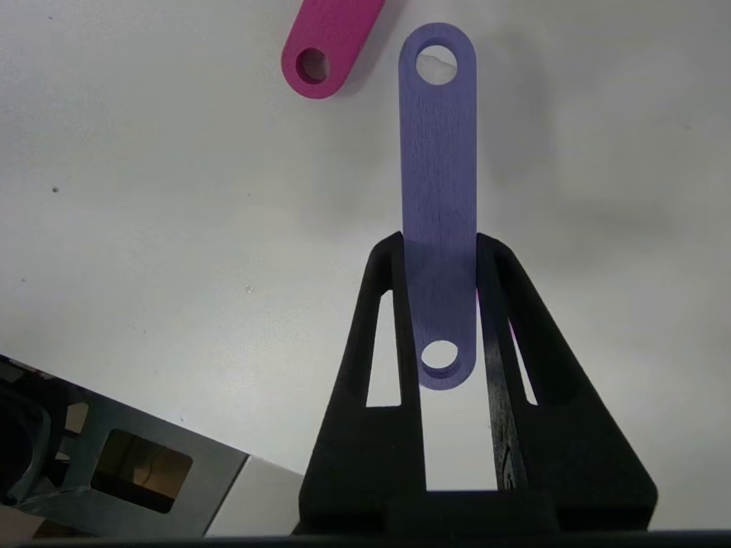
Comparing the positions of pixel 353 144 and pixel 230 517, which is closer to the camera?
pixel 353 144

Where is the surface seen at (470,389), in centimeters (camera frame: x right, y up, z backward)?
(4.1, -4.5, -18.8)

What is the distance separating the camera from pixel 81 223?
17.4 centimetres

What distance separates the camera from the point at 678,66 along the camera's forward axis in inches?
5.00

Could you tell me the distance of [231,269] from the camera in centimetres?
17.5

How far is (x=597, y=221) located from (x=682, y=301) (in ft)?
0.146

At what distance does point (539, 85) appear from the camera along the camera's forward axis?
0.134 meters

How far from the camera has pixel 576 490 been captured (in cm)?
6.4

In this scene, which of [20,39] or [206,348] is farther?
[206,348]

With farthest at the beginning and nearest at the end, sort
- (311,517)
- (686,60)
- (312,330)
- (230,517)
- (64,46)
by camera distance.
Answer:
(230,517) → (312,330) → (64,46) → (686,60) → (311,517)

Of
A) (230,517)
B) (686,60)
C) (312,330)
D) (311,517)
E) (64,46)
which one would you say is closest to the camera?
(311,517)

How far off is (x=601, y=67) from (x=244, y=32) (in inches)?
3.90

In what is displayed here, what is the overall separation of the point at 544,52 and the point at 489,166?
34mm

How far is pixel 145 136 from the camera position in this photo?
0.512 ft

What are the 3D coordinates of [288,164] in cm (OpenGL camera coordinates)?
(-2.4, 3.4, -15.4)

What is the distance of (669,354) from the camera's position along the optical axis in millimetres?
170

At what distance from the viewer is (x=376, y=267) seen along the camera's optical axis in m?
0.116

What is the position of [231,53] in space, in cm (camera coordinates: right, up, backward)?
(-3.8, 6.2, -14.1)

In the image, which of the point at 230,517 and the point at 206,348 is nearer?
the point at 206,348

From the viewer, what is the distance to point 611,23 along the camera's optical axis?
124 millimetres

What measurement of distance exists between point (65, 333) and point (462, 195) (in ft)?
0.550

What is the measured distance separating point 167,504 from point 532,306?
1.086 ft

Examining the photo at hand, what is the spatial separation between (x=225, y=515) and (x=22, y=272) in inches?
8.79
